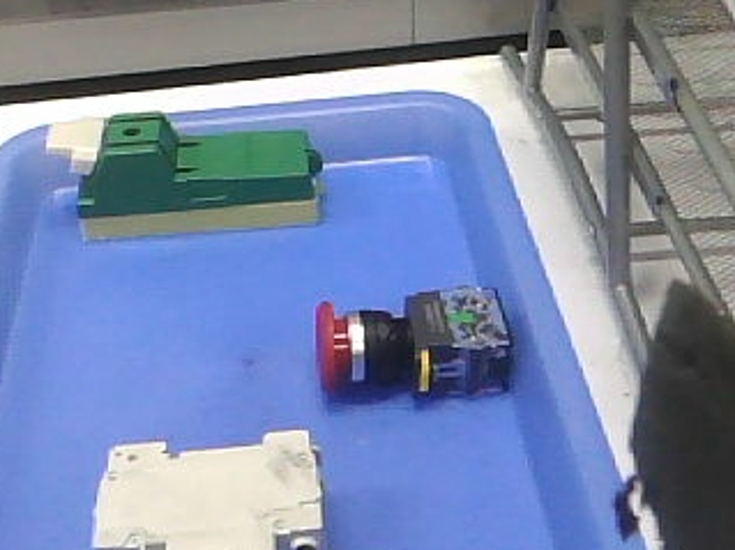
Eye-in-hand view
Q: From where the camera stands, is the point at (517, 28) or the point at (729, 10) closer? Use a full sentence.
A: Between the point at (517, 28) and the point at (729, 10), the lens is nearest to the point at (729, 10).
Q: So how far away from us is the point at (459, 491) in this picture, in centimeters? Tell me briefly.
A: The depth of the point at (459, 491) is 43.8 cm.
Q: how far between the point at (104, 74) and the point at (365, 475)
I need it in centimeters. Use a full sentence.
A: A string stretched from the point at (104, 74) to the point at (365, 475) would measure 33.3 cm.
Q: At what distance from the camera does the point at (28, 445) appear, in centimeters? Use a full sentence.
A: The estimated depth of the point at (28, 445) from the camera is 45.9 cm.
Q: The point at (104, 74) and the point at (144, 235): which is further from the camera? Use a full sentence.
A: When the point at (104, 74) and the point at (144, 235) are compared by camera distance, the farther is the point at (104, 74).
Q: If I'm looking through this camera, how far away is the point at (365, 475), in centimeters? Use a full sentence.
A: The photo places the point at (365, 475) at a depth of 44.5 cm.
